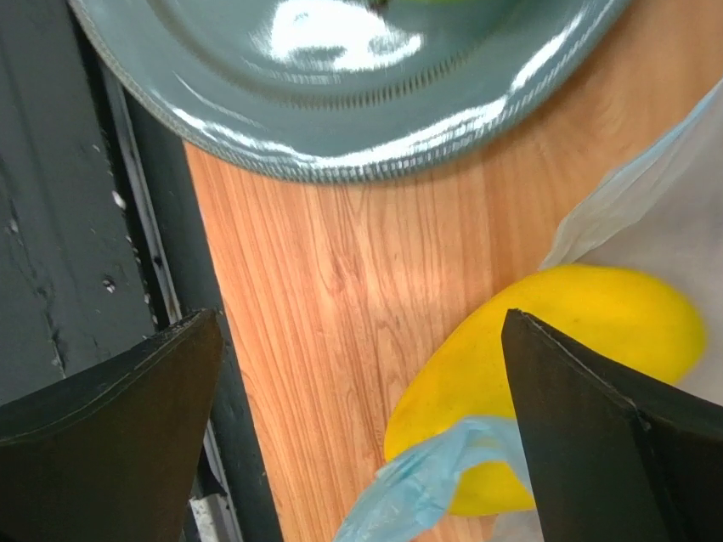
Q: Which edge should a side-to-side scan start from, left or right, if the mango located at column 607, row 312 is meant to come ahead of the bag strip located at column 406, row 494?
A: right
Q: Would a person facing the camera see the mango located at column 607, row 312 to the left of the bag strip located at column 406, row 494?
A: yes
